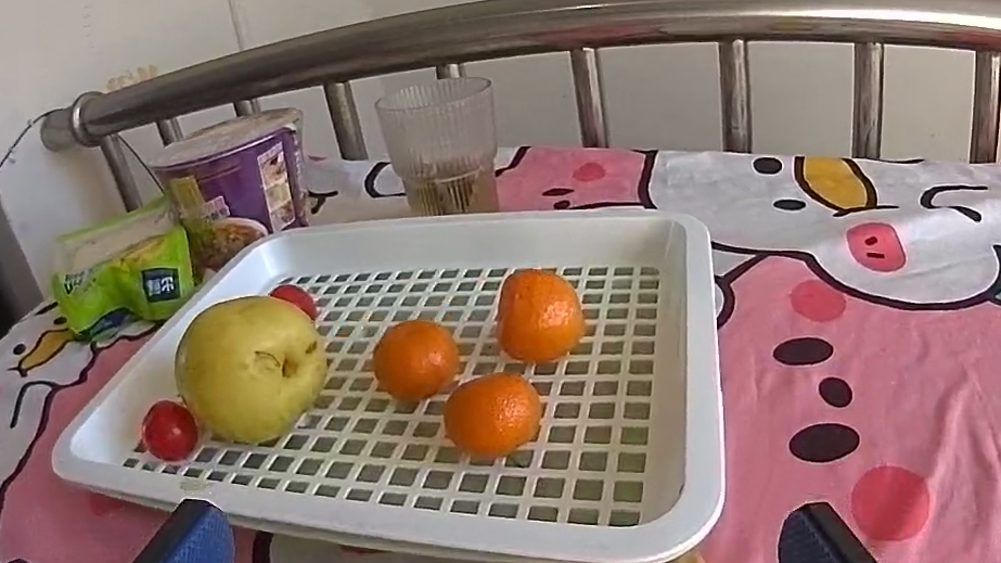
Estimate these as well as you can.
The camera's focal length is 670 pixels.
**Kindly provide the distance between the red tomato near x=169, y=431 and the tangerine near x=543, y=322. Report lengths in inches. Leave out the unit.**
7.4

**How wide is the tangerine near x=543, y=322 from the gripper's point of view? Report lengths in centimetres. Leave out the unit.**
4.1

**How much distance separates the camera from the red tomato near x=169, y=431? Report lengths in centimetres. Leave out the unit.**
29.3

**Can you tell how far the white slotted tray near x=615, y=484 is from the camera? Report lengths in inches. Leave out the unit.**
10.0

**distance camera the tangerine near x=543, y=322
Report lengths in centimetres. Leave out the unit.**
30.7

